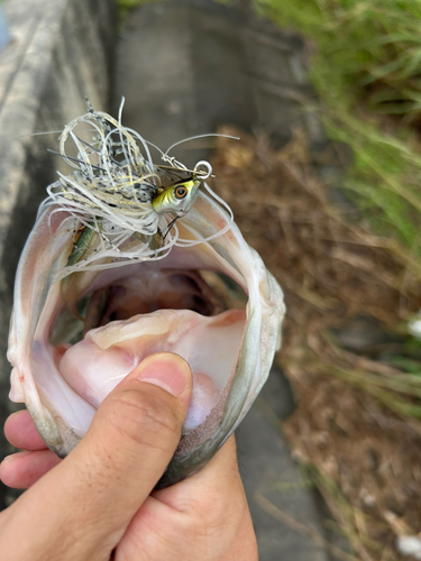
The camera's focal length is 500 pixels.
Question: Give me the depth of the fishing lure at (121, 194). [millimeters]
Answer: about 193 mm

